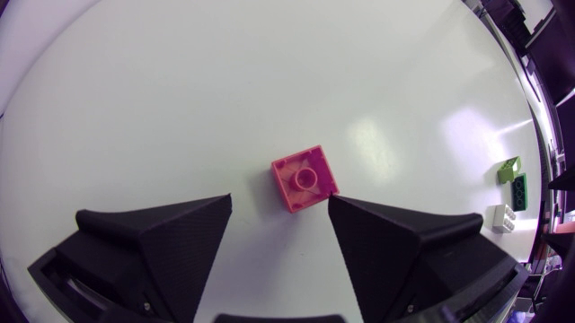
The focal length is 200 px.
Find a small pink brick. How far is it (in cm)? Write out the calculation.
Location: (302, 173)
Endpoints: (294, 154), (314, 203)
Size in pixels = √((314 - 294)² + (203 - 154)²) = 53 px
Actual size ≈ 3.1 cm
Distance = focal length × actual size / size in pixels = 200 × 3.1 / 53 = 11.7 cm
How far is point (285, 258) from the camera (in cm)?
12.2
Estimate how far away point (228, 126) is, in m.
0.142
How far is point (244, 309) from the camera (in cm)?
11.0
